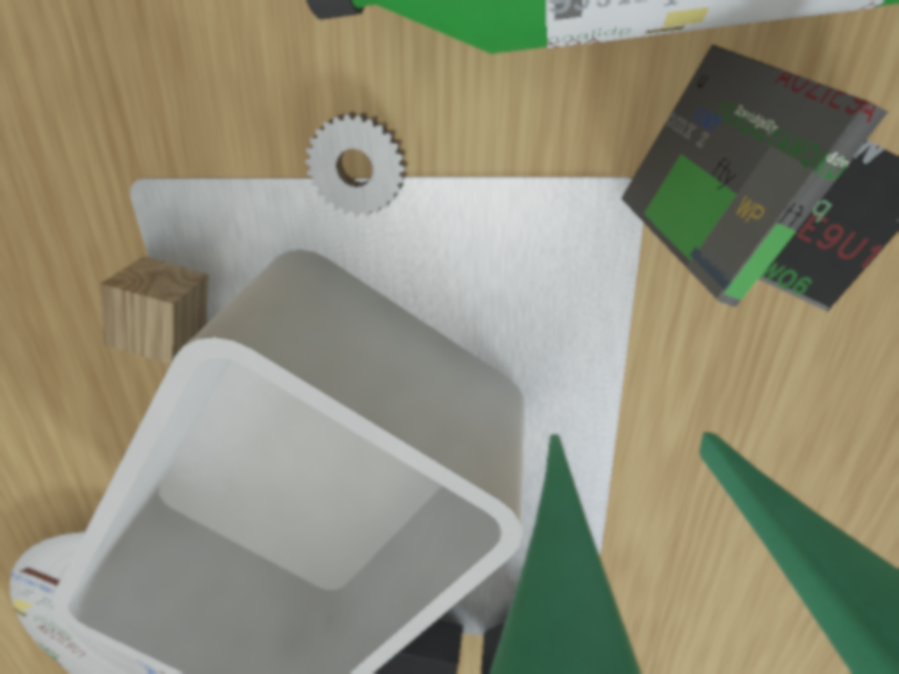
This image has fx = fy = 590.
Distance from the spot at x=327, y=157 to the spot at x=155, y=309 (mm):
99 mm
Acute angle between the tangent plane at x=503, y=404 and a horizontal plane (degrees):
90°
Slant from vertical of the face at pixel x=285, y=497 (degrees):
90°
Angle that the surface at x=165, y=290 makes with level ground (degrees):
90°
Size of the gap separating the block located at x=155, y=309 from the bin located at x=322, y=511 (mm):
11 mm
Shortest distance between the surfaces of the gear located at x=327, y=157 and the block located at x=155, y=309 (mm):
74 mm
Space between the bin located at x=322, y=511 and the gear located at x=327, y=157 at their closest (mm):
27 mm
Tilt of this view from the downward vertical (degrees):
30°
